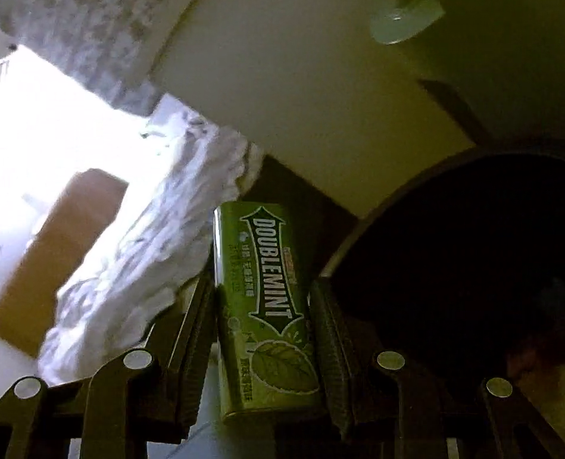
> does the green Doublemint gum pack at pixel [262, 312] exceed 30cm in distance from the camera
No.
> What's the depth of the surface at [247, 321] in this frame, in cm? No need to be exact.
11cm.
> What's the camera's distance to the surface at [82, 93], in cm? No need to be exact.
213cm.
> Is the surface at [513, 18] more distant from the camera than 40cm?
No.
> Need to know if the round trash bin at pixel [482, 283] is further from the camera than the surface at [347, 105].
No.
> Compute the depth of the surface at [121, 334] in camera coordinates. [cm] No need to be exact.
69cm.
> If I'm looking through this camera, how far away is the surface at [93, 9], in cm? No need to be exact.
159cm.
